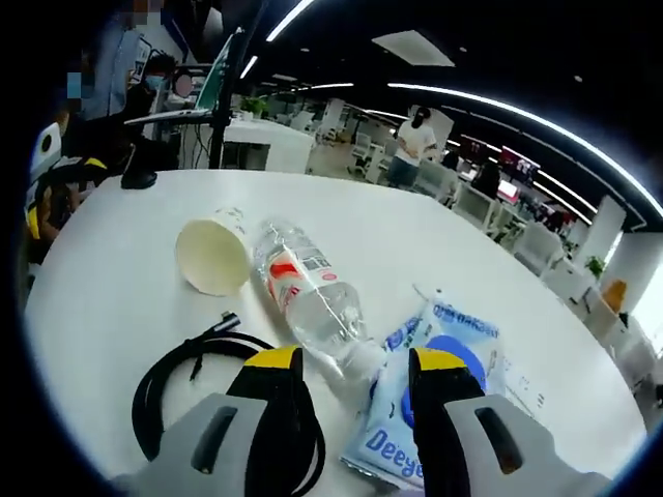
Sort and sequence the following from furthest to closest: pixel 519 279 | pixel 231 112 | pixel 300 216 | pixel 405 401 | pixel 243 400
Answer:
pixel 231 112
pixel 519 279
pixel 300 216
pixel 405 401
pixel 243 400

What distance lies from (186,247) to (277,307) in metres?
0.104

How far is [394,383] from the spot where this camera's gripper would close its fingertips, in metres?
0.062

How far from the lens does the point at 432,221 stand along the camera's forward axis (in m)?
0.624

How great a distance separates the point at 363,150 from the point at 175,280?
4.763 m

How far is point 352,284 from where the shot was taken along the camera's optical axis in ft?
0.879

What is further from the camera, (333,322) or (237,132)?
(237,132)

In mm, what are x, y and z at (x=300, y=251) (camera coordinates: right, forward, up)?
(-46, 186, 0)

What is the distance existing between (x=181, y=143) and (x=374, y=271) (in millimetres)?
1605

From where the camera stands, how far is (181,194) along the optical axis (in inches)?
12.29

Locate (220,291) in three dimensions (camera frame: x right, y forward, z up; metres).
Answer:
(-0.128, 0.179, -0.038)

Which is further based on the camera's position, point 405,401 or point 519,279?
point 519,279

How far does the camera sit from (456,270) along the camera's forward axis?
0.393 metres

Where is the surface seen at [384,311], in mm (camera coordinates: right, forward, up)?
(35, 246, -69)

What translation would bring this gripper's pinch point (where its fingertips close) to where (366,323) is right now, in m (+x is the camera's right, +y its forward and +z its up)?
(0.001, 0.094, -0.020)

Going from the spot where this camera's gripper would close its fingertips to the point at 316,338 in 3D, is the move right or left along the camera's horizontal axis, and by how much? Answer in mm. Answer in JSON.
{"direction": "left", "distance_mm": 40}

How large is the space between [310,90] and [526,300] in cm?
574.7

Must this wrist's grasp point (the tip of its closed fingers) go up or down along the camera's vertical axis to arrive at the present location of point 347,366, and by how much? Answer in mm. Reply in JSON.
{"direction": "down", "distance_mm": 24}

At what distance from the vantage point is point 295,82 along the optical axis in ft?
13.096

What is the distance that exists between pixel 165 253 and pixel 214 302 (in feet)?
0.359

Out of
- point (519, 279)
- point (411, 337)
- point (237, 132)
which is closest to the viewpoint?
point (411, 337)

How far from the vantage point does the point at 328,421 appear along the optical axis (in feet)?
0.404

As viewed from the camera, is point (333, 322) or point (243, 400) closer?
point (243, 400)

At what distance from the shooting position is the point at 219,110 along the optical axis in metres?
0.541

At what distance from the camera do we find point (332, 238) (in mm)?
346

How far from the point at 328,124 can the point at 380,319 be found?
216.69 inches

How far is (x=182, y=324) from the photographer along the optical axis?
0.142 m
